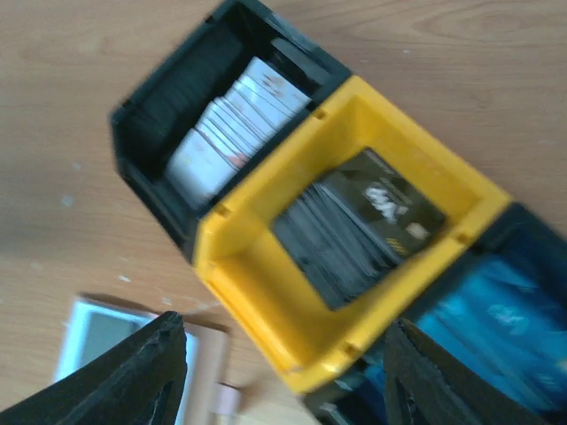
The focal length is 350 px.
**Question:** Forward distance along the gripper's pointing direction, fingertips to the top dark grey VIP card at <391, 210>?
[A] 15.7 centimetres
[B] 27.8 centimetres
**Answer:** A

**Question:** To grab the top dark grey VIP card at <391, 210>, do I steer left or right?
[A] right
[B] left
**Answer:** A

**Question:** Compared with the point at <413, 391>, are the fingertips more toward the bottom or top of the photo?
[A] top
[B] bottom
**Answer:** A

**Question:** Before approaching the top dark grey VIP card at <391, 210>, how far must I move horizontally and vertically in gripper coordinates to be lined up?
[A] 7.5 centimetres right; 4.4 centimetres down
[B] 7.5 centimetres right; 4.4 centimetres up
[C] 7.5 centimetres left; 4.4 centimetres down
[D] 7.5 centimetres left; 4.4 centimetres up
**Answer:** A

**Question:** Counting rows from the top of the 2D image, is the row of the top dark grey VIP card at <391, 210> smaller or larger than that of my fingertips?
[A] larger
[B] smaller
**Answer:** B

